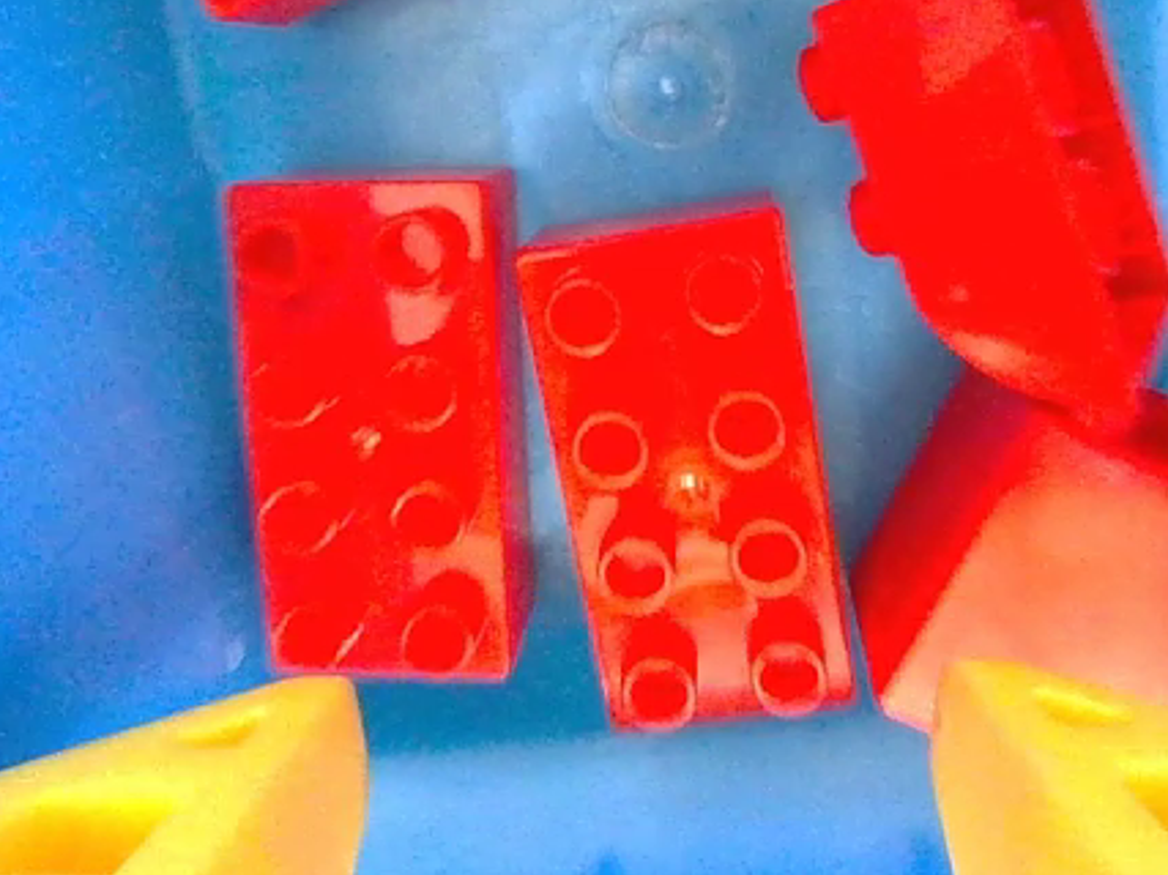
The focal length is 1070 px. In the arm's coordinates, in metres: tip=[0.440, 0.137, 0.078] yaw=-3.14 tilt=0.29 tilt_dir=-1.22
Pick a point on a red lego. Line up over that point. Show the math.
Red lego: at (666, 337)
Where the gripper would land: (675, 557)
Gap right in the image ≈ -0.001 m
Gap up in the image ≈ 0.027 m
Image right, in the arm's axes = (cos(yaw), sin(yaw)) = (cos(-3.14), sin(-3.14)) = (-1.000, -0.002)
Image up, in the arm's axes = (-sin(yaw), cos(yaw)) = (0.002, -1.000)
Move = gap right × image right + gap up × image up = -0.001 × (-1.000, -0.002) + 0.027 × (0.002, -1.000) = (0.001, -0.027) m
Goal = tip + move = (0.440, 0.137) + (0.001, -0.027) = (0.441, 0.110) m
Distance to move = √(0.001² + (-0.027)²) = 0.027 m
Lined up already (within 0.02 m)? 0.027 ≥ 0.02, so no
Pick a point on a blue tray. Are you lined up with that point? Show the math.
Blue tray: at (9, 118)
Where the gripper would land: (675, 557)
Gap right in the image ≈ -0.071 m
Gap up in the image ≈ 0.053 m
Image right, in the arm's axes = (cos(yaw), sin(yaw)) = (cos(-3.14), sin(-3.14)) = (-1.000, -0.002)
Image up, in the arm's axes = (-sin(yaw), cos(yaw)) = (0.002, -1.000)
Move = gap right × image right + gap up × image up = -0.071 × (-1.000, -0.002) + 0.053 × (0.002, -1.000) = (0.071, -0.053) m
Goal = tip + move = (0.440, 0.137) + (0.071, -0.053) = (0.511, 0.084) m
Distance to move = √(0.071² + (-0.053)²) = 0.089 m
Lined up (within 0.02 m)? 0.089 ≥ 0.02, so no
